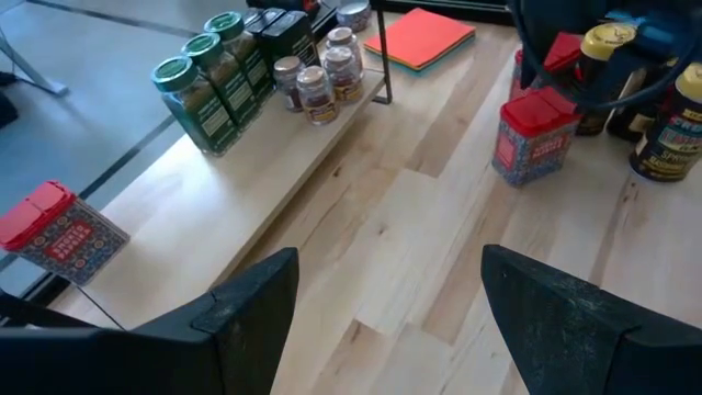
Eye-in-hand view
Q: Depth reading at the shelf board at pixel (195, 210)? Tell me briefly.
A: 38.4 cm.
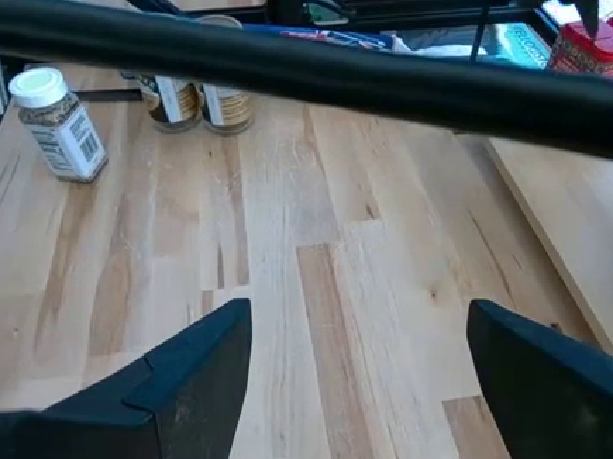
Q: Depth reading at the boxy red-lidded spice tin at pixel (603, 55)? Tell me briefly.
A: 40.3 cm.
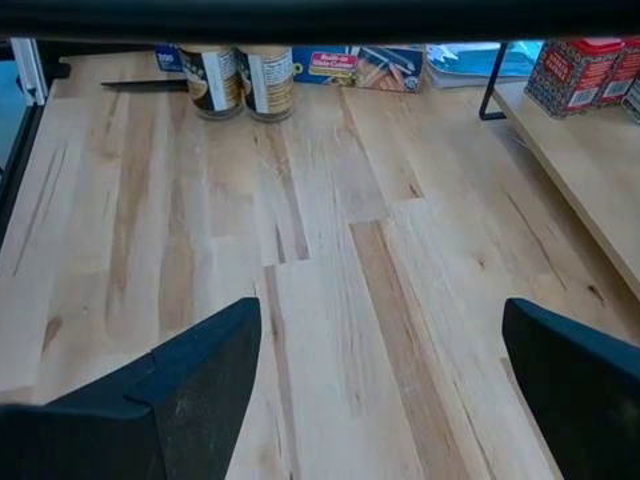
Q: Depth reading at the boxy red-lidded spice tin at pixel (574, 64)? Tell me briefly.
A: 42.9 cm.
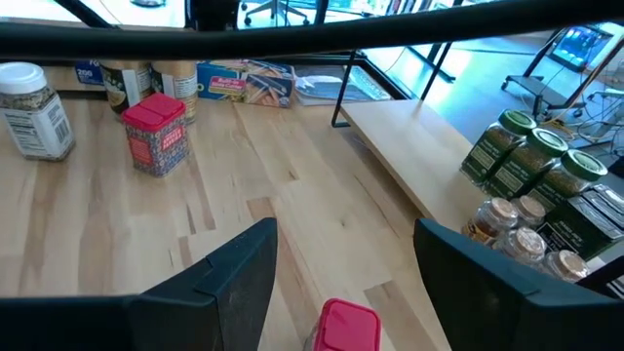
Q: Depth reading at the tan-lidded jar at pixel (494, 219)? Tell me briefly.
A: 34.6 cm.
